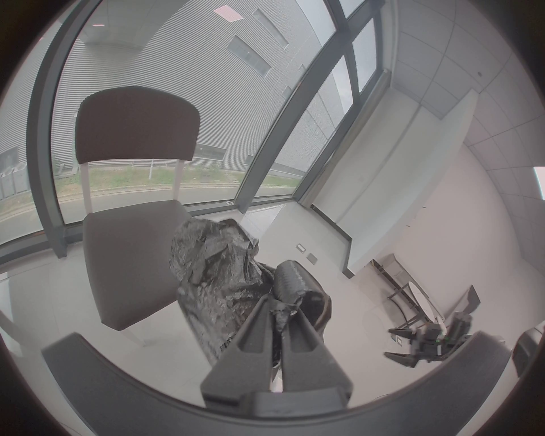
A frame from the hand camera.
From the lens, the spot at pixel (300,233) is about 188 centimeters away.
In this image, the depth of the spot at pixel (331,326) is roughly 94 centimeters.
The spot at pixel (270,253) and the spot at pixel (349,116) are 247 centimeters apart.
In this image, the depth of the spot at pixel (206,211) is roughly 121 centimeters.
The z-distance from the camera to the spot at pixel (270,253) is 128 centimeters.
